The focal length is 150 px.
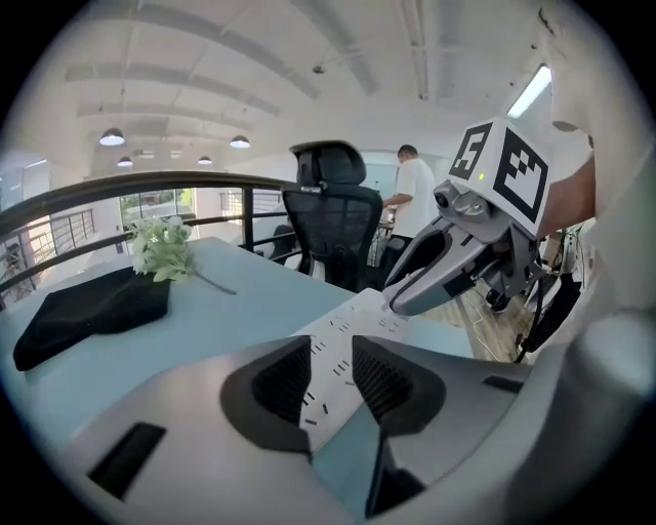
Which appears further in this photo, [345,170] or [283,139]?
[283,139]

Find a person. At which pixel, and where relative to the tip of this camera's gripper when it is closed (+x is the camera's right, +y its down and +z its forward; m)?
(415, 194), offset (0.621, -0.535, 0.907)

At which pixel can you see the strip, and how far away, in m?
(334, 345), 0.143 m

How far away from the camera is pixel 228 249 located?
411 millimetres

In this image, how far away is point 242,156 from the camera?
14.464ft

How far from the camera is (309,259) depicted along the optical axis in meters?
0.88

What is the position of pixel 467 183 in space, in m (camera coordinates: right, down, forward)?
(0.113, -0.063, 0.095)

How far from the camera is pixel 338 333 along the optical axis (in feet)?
0.52

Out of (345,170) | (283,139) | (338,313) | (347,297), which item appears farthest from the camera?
(283,139)

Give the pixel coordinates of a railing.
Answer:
(155, 182)

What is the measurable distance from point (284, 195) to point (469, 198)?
2.518ft

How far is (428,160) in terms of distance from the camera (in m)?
2.56

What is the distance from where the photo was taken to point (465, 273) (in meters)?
0.09

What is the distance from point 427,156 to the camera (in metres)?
2.53

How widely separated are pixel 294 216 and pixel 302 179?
0.800 feet

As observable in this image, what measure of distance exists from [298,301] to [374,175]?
13.144 feet

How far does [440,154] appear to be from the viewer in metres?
2.33

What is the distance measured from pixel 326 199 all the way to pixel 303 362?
586mm

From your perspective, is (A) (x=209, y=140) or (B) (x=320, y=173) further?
(A) (x=209, y=140)

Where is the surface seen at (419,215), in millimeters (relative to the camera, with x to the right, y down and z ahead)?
(661, -322, 1038)
